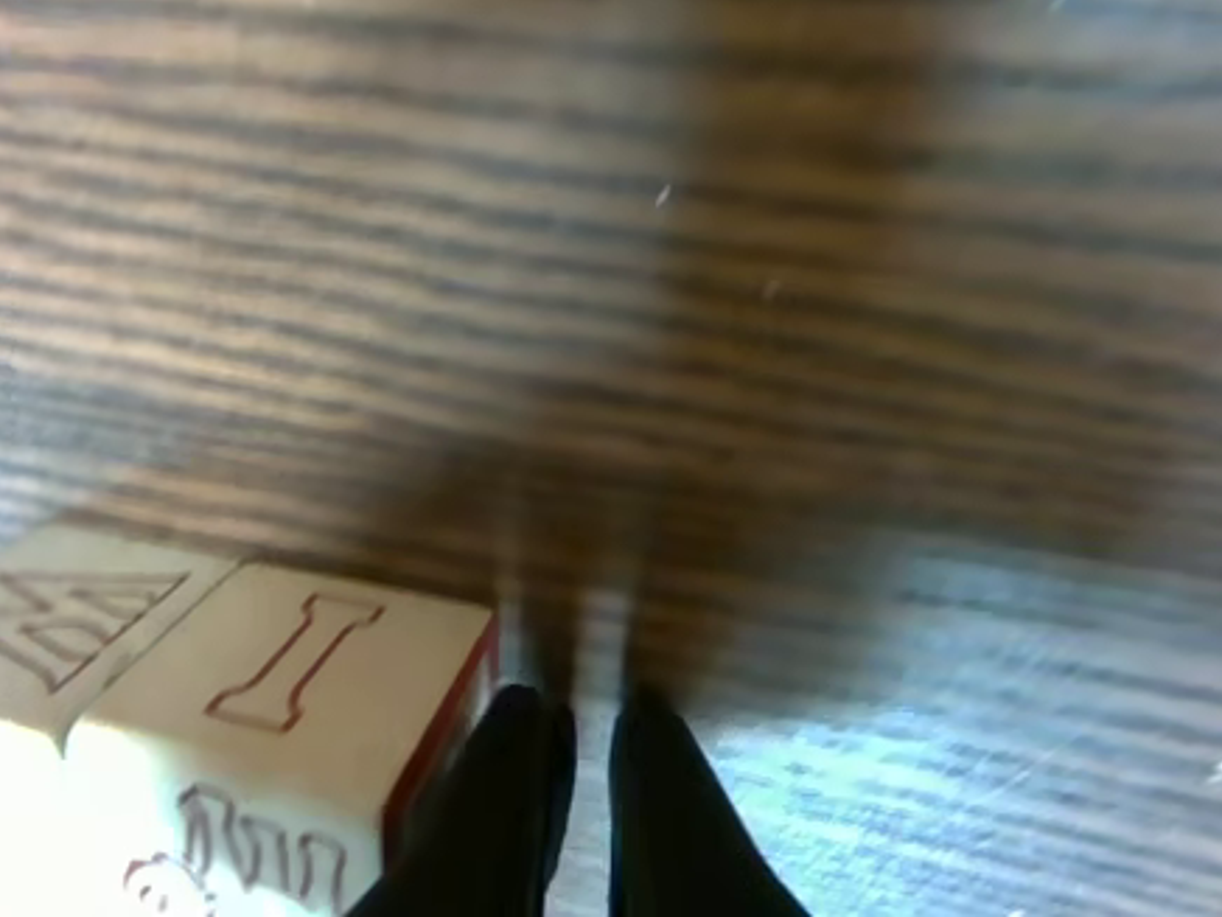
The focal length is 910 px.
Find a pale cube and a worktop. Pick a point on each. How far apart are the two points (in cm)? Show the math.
Pale cube: pixel (138, 724), depth ~ 8.0 cm
Worktop: pixel (1004, 245), depth ~ 7.1 cm
Gap across the image ~ 8.3 cm
Depth gap = 8.0 - 7.1 = 0.9 cm
Distance = sqrt(gap across the image**2 + depth gap**2) = sqrt(8.3**2 + 0.9**2) = 8.3 cm
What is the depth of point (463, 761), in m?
0.077
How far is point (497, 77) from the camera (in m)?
0.077
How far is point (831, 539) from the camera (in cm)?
8.5
